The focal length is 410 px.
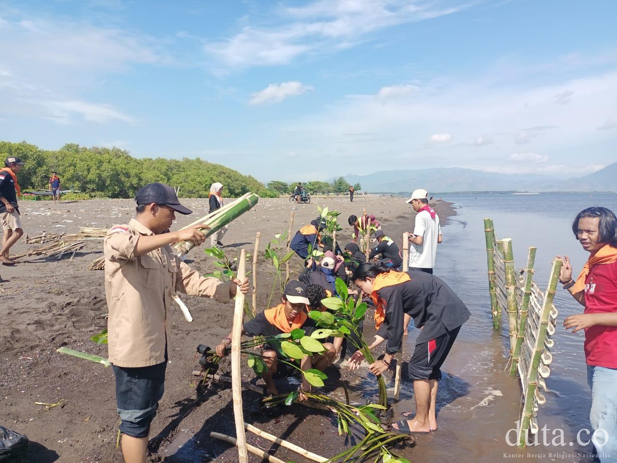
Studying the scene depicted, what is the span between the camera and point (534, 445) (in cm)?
383

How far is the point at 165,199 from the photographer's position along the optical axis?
2.57 metres

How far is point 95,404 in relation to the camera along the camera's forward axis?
3746mm

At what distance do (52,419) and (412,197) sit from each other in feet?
16.3

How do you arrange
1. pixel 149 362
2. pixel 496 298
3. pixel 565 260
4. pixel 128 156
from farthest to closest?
pixel 128 156, pixel 496 298, pixel 565 260, pixel 149 362

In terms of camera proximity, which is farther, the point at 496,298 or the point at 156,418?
the point at 496,298

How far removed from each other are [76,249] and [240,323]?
24.6ft

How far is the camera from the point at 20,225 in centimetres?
774

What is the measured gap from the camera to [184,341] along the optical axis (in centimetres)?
537

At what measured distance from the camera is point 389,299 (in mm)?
3520

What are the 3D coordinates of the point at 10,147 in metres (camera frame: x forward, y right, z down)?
(29.67, -21.40, -6.00)

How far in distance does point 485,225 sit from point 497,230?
837 inches

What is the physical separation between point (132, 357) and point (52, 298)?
4.49 meters

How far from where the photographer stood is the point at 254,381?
4.63 metres

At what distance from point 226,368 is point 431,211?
3.59 m

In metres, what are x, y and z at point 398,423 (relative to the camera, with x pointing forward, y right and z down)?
(3.95, 0.86, 1.83)

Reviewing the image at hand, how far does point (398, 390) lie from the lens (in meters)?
4.53

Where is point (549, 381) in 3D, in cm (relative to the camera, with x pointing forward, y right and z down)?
(530, 310, 192)

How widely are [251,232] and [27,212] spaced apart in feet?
26.9

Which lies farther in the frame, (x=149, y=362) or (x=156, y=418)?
(x=156, y=418)

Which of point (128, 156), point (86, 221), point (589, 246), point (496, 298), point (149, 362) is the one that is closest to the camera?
point (149, 362)

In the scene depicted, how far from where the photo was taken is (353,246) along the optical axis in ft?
23.3

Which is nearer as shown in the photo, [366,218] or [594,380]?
[594,380]
